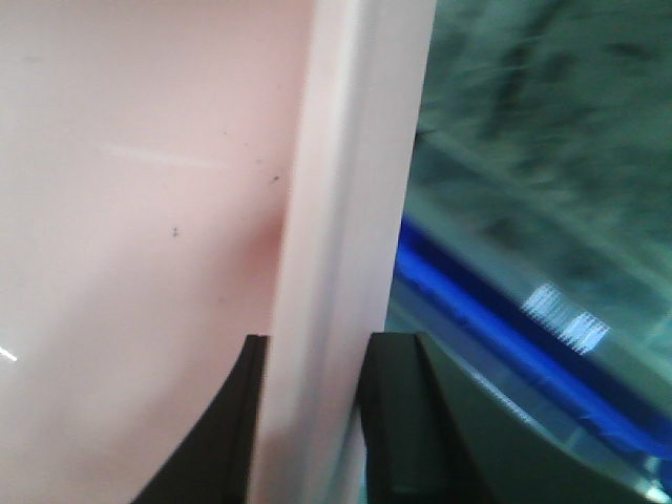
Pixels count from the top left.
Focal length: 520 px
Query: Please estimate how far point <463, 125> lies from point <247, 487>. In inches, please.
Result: I'd say 9.7 in.
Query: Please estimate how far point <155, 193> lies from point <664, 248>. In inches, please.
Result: I'd say 9.3 in.
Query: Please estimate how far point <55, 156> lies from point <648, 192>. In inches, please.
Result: I'd say 10.4 in.
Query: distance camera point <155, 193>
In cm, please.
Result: It's about 17.3 cm away.
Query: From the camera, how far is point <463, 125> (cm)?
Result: That's 28.4 cm.
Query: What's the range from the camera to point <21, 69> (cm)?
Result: 17.1 cm from the camera.
